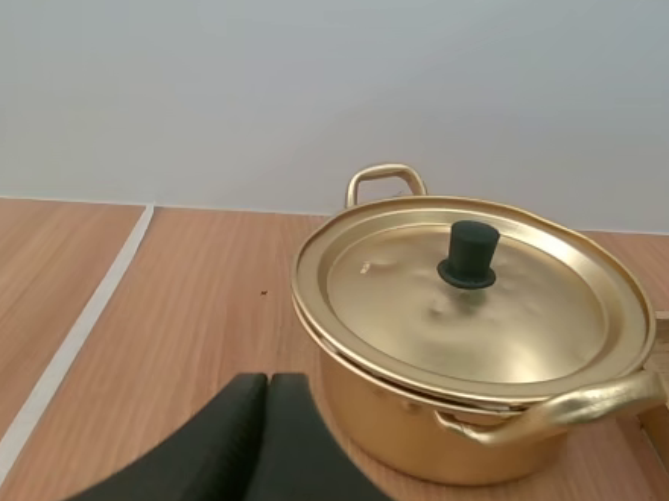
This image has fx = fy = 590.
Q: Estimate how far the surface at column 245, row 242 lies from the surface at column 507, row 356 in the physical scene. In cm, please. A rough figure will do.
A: It comes to 25 centimeters.
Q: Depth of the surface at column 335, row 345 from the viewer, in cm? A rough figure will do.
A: Close to 24 centimeters.
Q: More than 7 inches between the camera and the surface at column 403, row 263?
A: yes
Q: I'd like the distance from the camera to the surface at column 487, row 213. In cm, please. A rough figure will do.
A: It's 35 centimeters away.
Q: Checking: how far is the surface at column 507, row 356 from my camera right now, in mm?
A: The camera is 240 millimeters from the surface at column 507, row 356.
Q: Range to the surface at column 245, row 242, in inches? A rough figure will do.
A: It's roughly 18 inches from the lens.
